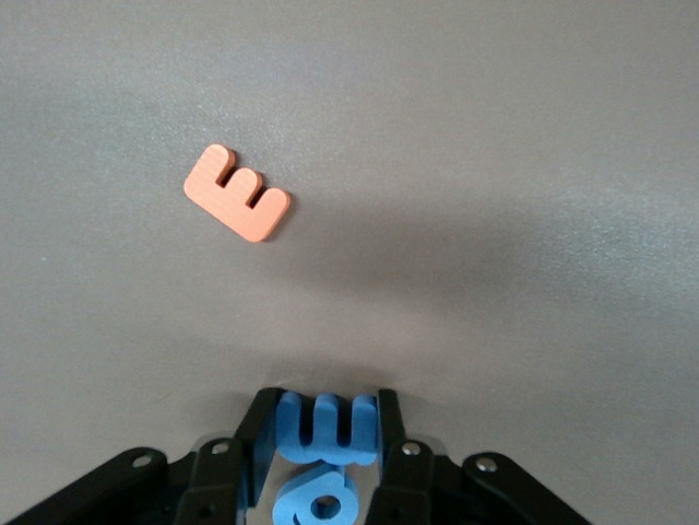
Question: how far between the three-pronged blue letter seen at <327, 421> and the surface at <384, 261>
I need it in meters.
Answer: Roughly 0.060 m.

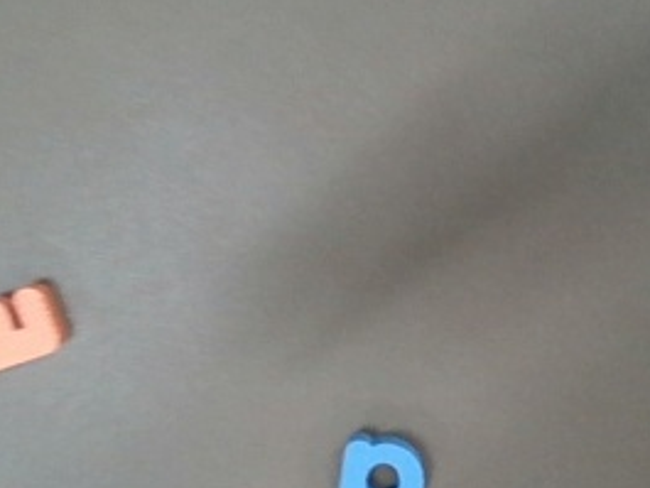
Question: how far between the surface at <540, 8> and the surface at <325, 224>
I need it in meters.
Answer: Roughly 0.083 m.

